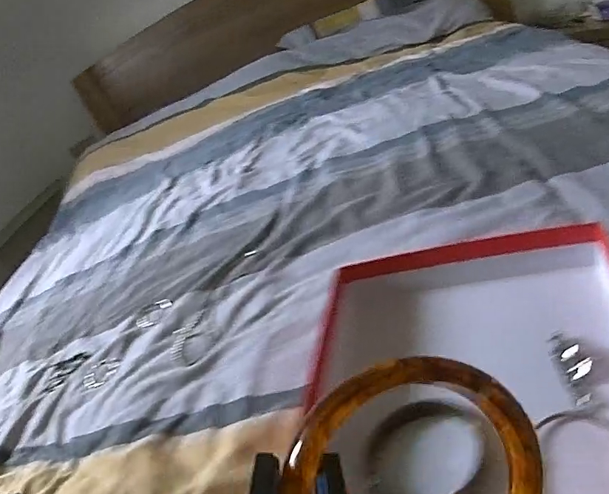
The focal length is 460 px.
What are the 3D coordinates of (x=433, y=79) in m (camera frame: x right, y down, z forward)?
(0.270, -0.370, 0.904)

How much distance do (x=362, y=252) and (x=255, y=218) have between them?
0.24 metres

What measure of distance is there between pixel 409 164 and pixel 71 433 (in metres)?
0.51

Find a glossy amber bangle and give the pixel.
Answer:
(515, 434)

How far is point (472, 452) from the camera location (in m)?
0.23

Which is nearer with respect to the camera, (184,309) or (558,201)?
(558,201)

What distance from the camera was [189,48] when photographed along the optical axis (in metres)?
1.77

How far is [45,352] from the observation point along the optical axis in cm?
58.8

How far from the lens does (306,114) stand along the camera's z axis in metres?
1.06

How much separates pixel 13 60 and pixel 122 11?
0.65 metres

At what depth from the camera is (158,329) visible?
1.602ft

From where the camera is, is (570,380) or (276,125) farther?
(276,125)

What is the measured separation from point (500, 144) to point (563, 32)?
1287 mm

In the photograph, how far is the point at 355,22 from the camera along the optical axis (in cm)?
153.9

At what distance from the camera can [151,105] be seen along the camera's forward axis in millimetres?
1907

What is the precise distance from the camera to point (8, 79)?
187.2 cm

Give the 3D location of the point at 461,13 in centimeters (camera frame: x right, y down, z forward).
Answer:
(52.1, -82.5, 134.4)

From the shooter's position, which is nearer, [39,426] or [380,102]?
[39,426]
